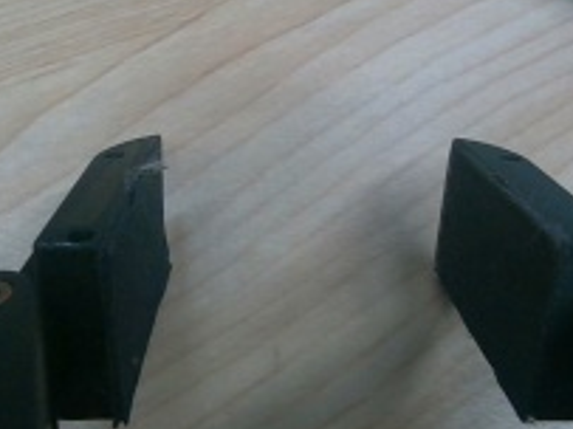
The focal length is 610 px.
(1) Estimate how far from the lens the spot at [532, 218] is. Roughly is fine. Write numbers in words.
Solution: seven centimetres
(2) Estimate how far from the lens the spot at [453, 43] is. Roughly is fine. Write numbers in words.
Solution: thirteen centimetres
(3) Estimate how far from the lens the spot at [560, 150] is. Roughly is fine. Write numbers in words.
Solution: twelve centimetres
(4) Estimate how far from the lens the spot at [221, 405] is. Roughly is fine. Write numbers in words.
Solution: ten centimetres
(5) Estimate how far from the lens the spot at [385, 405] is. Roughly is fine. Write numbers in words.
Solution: ten centimetres
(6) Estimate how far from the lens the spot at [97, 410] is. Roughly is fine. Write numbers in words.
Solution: seven centimetres
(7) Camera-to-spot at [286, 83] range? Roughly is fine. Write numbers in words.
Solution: twelve centimetres
